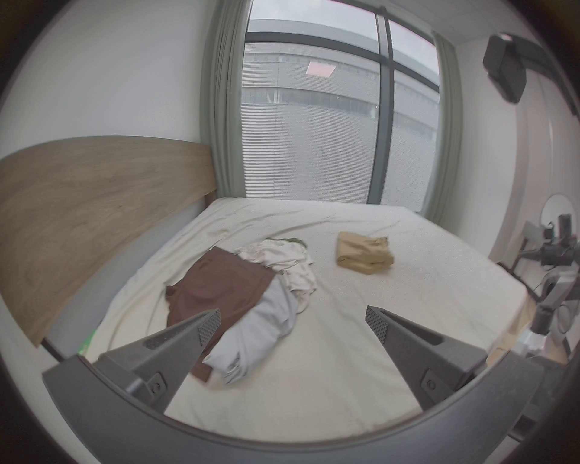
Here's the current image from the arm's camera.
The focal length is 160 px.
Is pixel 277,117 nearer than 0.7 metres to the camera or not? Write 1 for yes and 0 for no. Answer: 0
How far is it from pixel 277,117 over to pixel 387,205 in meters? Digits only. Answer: 1.41
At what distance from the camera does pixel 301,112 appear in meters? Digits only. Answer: 1.21
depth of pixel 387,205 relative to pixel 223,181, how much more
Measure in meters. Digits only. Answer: 0.23
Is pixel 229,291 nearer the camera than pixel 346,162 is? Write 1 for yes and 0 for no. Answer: 1
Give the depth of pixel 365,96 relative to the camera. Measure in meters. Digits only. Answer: 1.16
